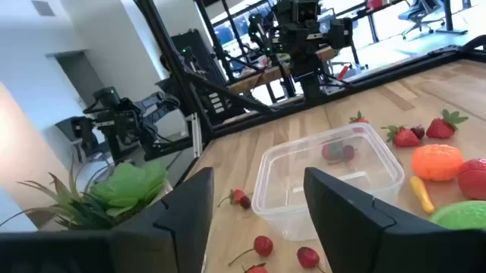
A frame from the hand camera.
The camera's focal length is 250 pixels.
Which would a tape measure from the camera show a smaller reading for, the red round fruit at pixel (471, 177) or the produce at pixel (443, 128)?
the red round fruit
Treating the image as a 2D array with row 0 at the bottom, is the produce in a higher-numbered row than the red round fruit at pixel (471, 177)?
yes
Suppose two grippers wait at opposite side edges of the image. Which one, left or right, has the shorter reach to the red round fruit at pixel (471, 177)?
right
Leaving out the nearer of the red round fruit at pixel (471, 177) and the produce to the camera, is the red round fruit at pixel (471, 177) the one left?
no
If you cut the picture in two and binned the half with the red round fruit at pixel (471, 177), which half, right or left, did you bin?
right
